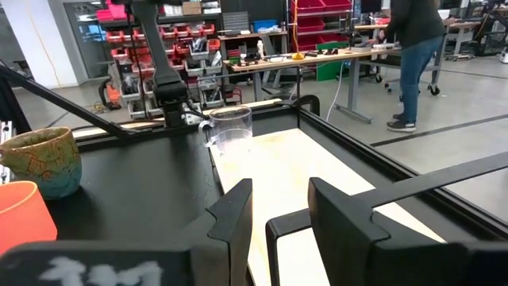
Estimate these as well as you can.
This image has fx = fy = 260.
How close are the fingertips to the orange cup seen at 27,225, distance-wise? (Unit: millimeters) 373
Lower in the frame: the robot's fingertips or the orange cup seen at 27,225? the orange cup seen at 27,225
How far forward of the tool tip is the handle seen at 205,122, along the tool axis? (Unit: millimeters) 322
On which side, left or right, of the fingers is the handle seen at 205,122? left
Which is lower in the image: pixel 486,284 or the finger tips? pixel 486,284
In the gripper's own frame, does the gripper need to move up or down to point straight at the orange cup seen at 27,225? down
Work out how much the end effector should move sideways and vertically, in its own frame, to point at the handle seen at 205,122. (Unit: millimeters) left by 97, down by 65
